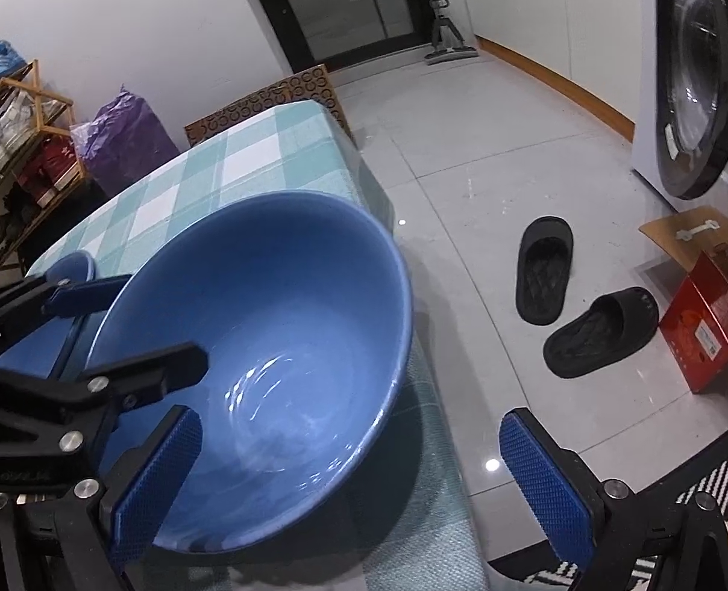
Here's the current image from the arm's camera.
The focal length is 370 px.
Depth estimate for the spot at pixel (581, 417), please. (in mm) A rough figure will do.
531 mm
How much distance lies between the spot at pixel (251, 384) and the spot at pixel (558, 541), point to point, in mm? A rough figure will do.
169 mm
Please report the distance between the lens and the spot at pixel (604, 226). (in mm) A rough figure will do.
733 mm
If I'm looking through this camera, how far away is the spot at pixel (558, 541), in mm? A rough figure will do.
66 mm
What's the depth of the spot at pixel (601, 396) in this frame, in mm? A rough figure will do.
538 mm
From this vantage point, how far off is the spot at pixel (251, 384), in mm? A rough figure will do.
194 mm
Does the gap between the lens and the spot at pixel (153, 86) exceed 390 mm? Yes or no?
yes
